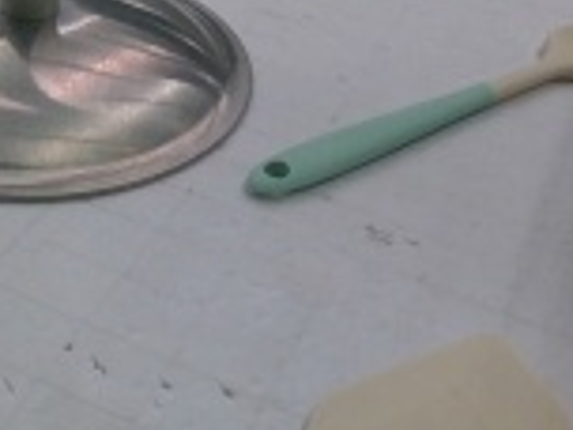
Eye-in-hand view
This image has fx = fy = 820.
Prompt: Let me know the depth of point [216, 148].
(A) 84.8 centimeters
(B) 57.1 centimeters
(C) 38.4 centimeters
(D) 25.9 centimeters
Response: D

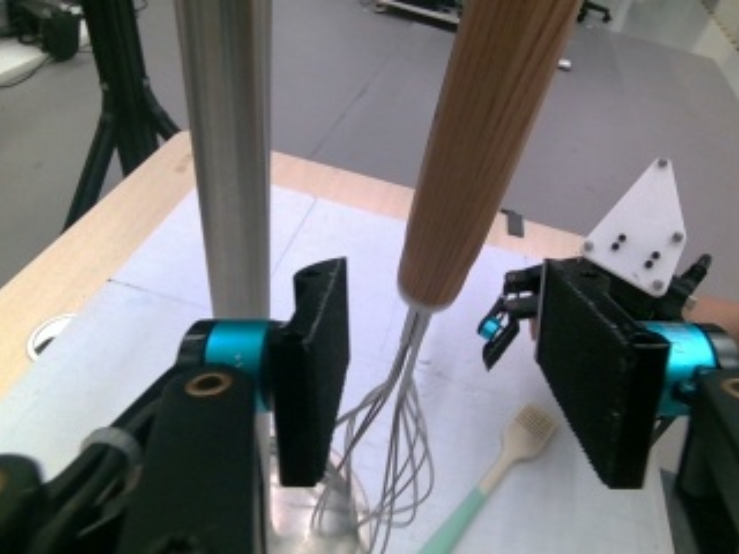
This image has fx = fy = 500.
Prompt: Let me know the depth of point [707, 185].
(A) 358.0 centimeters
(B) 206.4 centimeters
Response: B

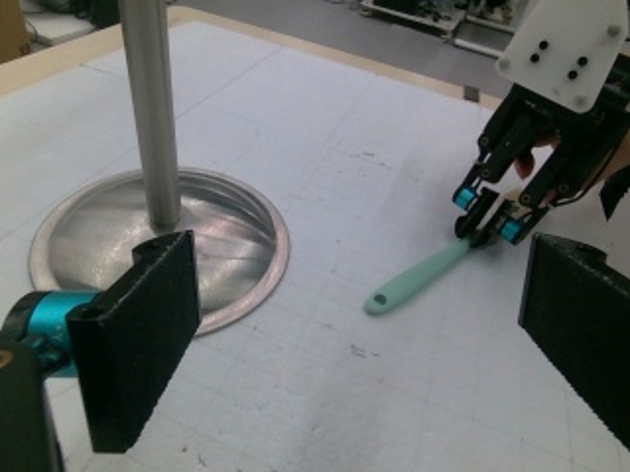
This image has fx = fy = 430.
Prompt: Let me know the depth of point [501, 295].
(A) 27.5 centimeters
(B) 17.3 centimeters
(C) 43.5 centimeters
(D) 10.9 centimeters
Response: A

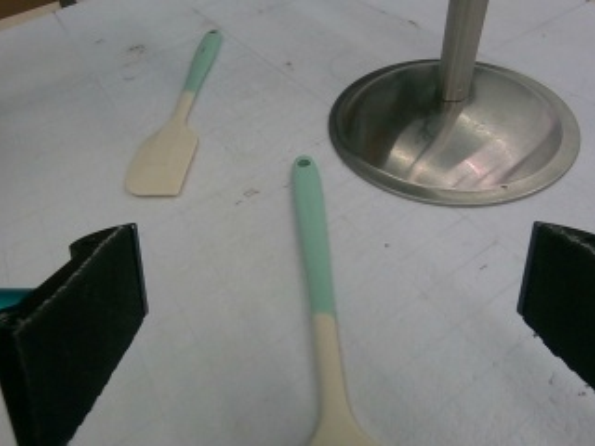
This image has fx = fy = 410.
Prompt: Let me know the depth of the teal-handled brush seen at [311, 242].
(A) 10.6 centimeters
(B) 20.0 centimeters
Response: B

